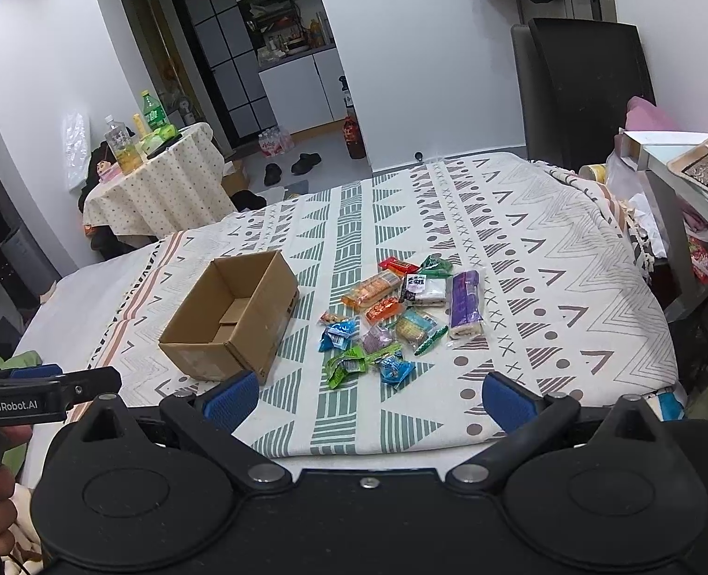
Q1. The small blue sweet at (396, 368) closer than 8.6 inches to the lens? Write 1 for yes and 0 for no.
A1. 0

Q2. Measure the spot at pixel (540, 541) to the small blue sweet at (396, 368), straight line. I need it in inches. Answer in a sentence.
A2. Taking depth into account, the spot at pixel (540, 541) and the small blue sweet at (396, 368) are 15.4 inches apart.

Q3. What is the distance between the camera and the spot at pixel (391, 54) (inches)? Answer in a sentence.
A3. Measured from the camera, the spot at pixel (391, 54) is 54.6 inches away.

